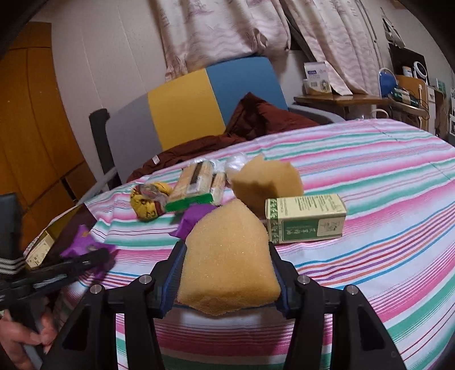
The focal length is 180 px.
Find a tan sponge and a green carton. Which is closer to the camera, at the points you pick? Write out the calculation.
Tan sponge: pixel (229, 259), depth ≈ 8.3 cm
Green carton: pixel (306, 217), depth ≈ 13.1 cm
Compare the depths: 8.3 < 13.1
Closer: tan sponge
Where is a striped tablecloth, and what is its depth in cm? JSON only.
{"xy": [369, 227], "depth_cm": 12.5}
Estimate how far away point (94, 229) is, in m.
0.275
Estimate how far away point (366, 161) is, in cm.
21.4
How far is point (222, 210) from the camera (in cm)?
12.0
